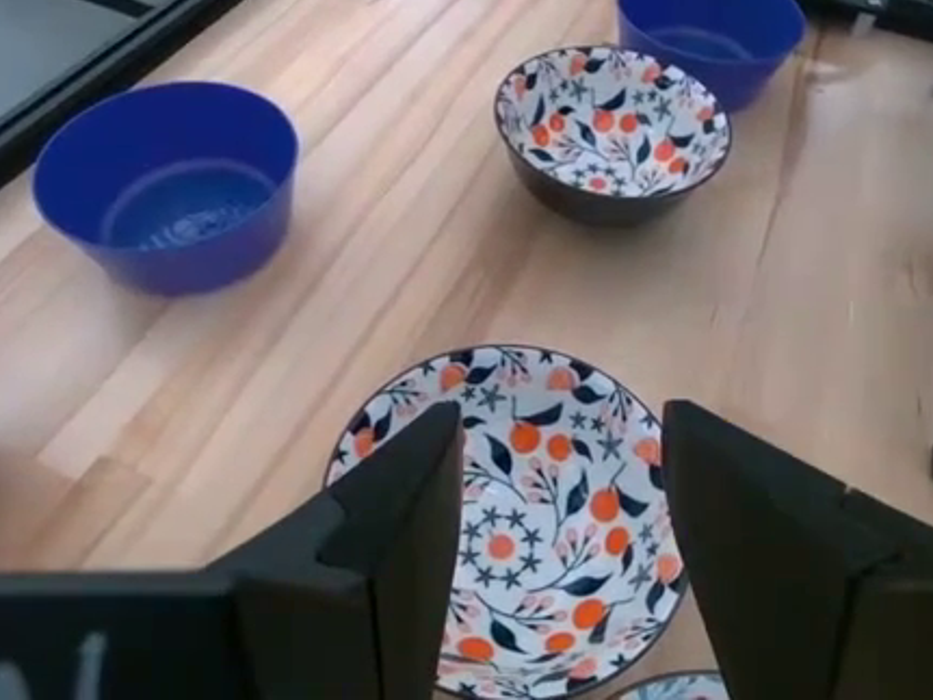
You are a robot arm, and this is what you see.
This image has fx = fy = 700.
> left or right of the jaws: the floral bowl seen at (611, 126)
right
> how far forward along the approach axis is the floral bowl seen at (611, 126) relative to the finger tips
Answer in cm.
about 31.5 cm
